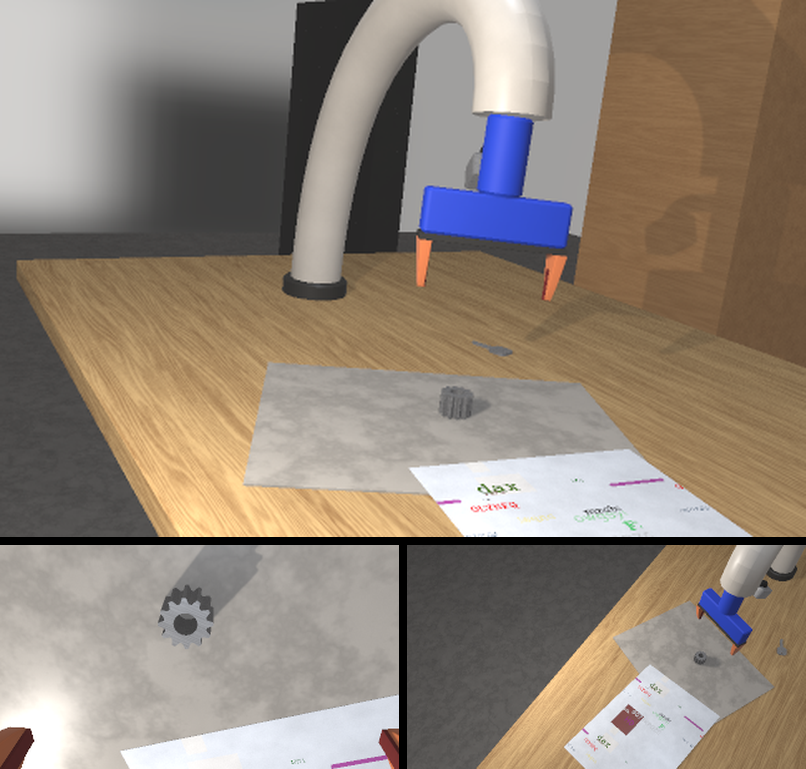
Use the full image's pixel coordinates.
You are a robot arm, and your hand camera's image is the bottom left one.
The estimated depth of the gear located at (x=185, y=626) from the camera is 213 mm.
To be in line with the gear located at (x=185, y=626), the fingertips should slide 12 mm to the left.
